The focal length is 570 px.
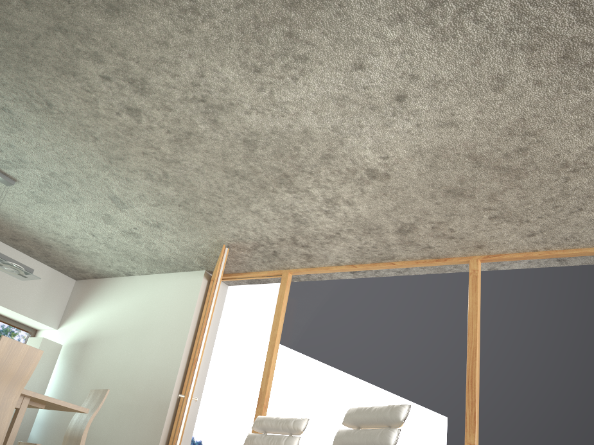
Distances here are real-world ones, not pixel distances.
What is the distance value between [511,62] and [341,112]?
1.00 m

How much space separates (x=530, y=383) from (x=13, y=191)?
4.68m

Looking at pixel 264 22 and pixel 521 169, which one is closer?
pixel 264 22

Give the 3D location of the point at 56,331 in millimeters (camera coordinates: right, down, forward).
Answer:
(-2983, 1351, 7028)

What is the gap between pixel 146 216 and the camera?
5.23m

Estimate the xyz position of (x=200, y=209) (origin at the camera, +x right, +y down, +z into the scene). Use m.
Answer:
(-0.84, -0.12, 4.92)

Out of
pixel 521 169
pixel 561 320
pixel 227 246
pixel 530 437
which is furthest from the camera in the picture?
pixel 227 246

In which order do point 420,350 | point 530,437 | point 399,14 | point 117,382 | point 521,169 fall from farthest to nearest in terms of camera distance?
point 117,382 > point 420,350 > point 530,437 > point 521,169 > point 399,14

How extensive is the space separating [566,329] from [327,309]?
203 cm

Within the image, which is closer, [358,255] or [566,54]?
[566,54]

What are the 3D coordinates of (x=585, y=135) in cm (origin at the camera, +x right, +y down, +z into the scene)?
(165, -50, 327)

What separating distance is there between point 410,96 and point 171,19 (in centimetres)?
138

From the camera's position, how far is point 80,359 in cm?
655

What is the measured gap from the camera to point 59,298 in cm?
710

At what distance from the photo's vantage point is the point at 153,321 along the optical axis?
20.5ft

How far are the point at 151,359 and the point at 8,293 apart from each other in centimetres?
199

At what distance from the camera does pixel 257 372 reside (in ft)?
73.3

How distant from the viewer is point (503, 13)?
103 inches

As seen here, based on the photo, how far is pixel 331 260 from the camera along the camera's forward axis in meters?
5.41

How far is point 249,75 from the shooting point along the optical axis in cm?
328

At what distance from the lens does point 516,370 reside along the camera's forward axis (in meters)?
4.26

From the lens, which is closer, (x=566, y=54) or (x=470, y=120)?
(x=566, y=54)

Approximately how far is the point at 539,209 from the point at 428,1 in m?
2.01
